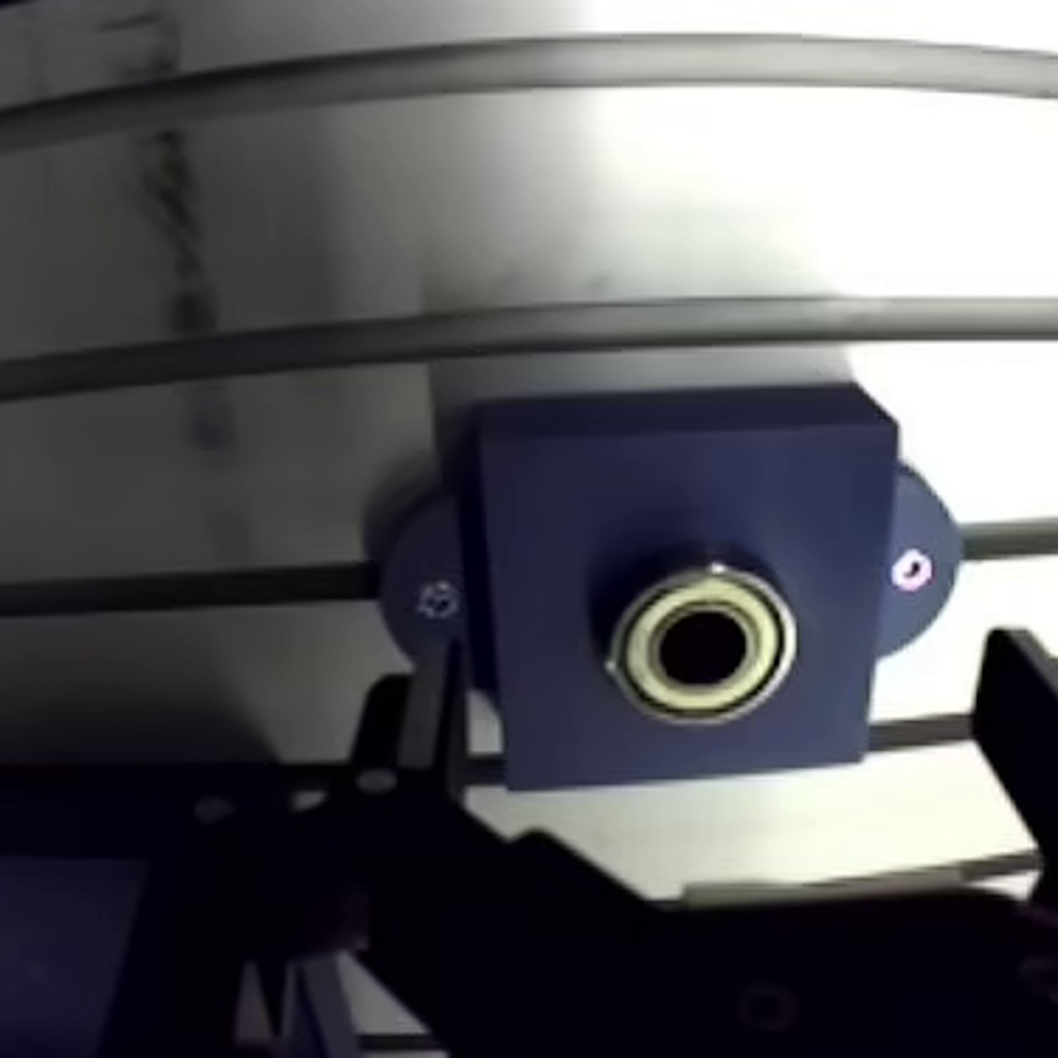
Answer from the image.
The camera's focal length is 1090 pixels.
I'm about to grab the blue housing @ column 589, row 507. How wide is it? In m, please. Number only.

0.076

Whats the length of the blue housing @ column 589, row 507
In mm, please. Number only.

118

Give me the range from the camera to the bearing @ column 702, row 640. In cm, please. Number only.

19.6

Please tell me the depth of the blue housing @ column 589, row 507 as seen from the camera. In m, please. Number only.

0.188

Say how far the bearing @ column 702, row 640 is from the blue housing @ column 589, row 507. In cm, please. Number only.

3.3

